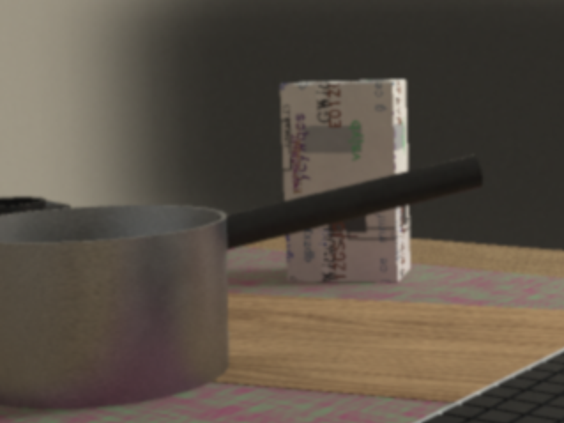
[request] What's the range from the camera to the point at 106,399? (in m) Return JSON.
[reply] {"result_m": 0.660}
[request] What's the range from the camera to the point at 156,220? (in m) Return JSON.
[reply] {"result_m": 0.803}
[request] What's the range from the camera to the point at 188,372? (in m) Return JSON.
[reply] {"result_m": 0.683}
